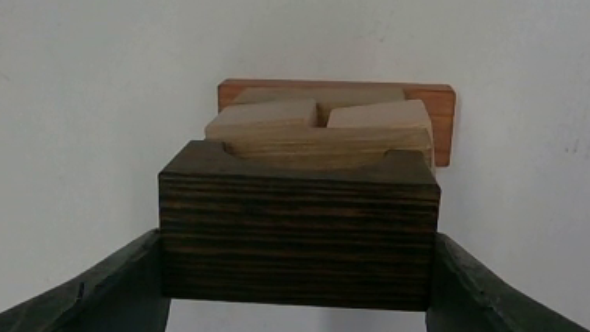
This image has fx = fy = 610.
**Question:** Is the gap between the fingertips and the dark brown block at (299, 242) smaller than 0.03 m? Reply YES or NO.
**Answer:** YES.

